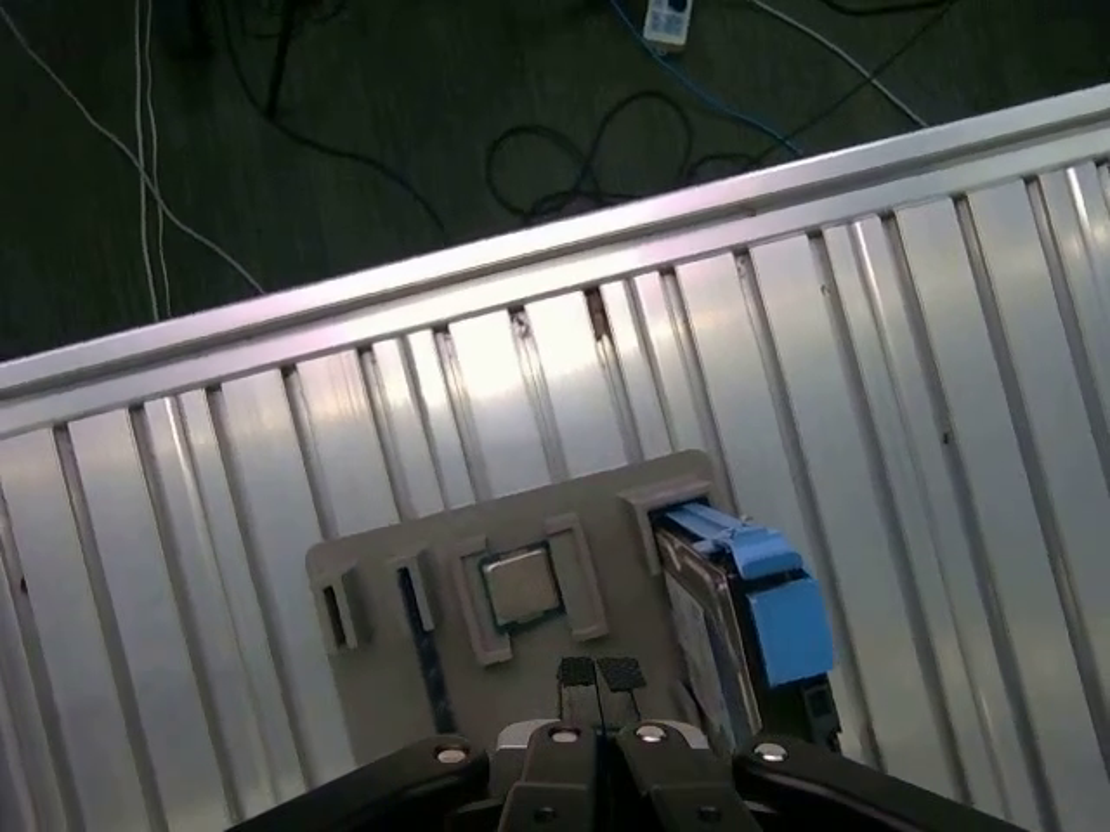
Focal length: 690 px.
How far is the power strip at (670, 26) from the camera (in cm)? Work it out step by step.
Real size: about 7.9 cm
Opposite edges: (644, 26), (689, 26)
Apparent size = 689 - 644 = 45 px
Depth = focal length * real size / apparent size = 690 * 7.9 / 45 = 121.1 cm
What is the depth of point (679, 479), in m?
0.341
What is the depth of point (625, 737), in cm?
11.6
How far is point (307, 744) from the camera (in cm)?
34.6
